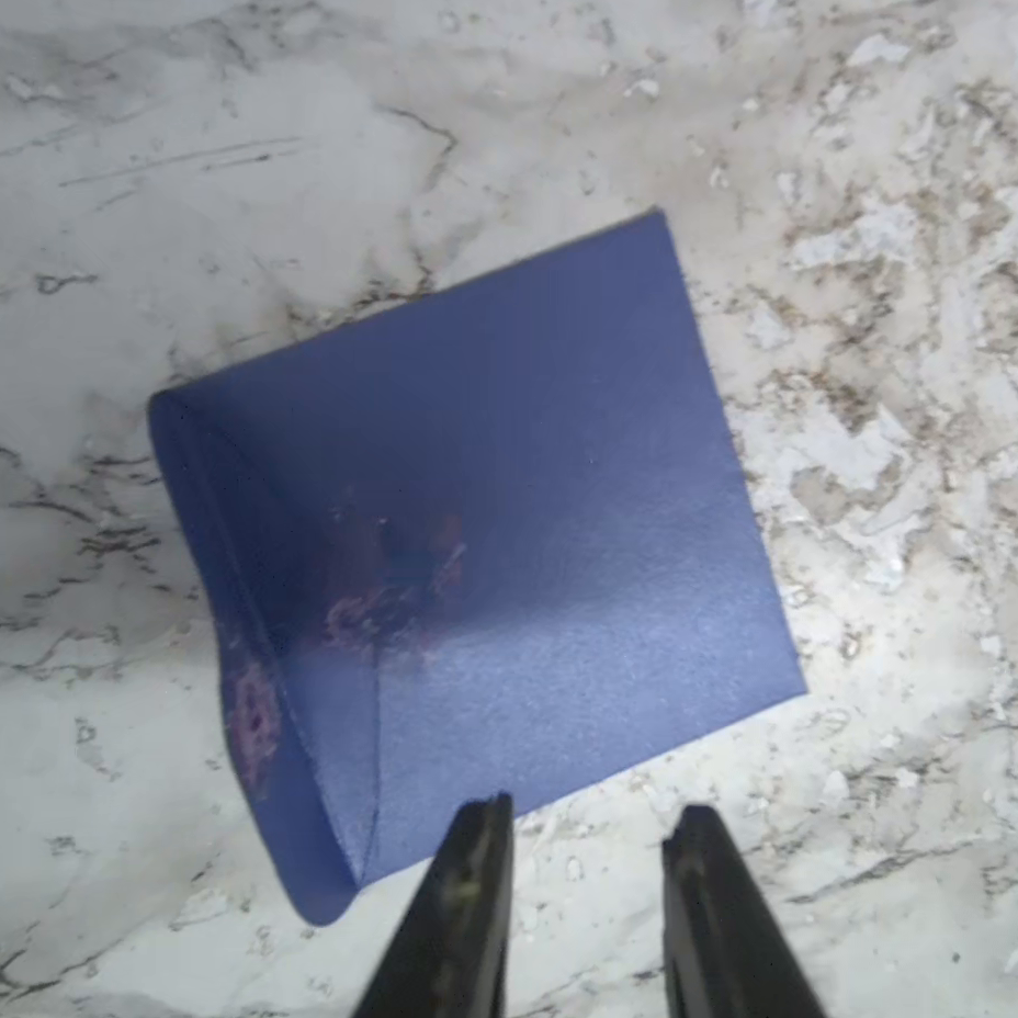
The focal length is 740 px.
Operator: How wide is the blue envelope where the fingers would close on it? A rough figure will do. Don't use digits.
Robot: one hundred nineteen millimetres
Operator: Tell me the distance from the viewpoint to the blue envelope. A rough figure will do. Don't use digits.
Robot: one hundred sixty-three millimetres
